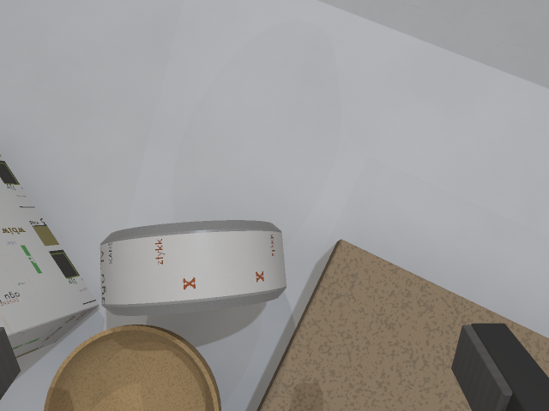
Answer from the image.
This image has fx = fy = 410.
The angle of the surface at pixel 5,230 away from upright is 10 degrees.
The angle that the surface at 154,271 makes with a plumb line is 82 degrees.
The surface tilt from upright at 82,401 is 40 degrees.
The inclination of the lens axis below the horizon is 81 degrees.
